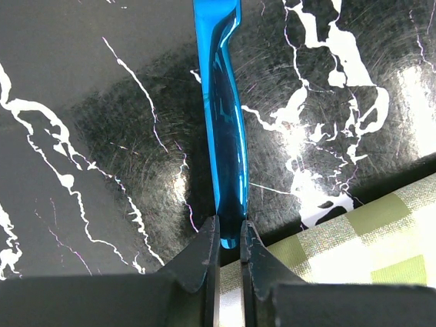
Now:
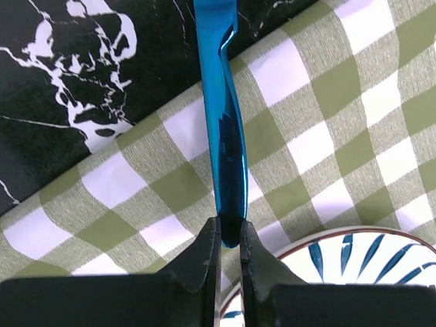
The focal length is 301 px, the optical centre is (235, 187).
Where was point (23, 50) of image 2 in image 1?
[271, 114]
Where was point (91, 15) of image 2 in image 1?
[349, 86]
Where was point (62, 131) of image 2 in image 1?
[280, 197]
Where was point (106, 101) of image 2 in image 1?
[335, 172]
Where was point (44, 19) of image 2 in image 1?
[303, 86]
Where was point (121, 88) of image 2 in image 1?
[355, 161]
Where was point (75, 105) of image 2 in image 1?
[303, 173]
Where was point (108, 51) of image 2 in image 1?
[354, 124]
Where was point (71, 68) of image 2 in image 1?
[311, 136]
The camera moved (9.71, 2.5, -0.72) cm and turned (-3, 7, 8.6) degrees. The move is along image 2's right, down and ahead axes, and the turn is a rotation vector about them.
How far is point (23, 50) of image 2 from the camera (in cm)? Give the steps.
In image 1: (271, 114)
Lens distortion: small
Corrected for the turn = (271, 114) rotated by (3, -7, -8.6) degrees = (222, 96)
Disparity in x = 222 - 23 = 199 px
Pixels from centre = 222 - 235 = -13 px
Depth = (focal length · move right - pixels from centre · move ahead) / disparity = (301 · 9.71 - (-13) · (-0.72)) / 199 = (2922.71 - 9.36) / 199 = 2913.35 / 199 = 14.6 cm
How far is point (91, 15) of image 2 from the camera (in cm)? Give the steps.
In image 1: (349, 86)
Lens distortion: small
Corrected for the turn = (349, 86) rotated by (3, -7, -8.6) degrees = (294, 59)
Disparity in x = 294 - 91 = 203 px
Pixels from centre = 294 - 235 = 59 px
Depth = (focal length · move right - pixels from centre · move ahead) / disparity = (301 · 9.71 - 59 · (-0.72)) / 203 = (2922.71 - (-42.48)) / 203 = 2965.19 / 203 = 14.6 cm
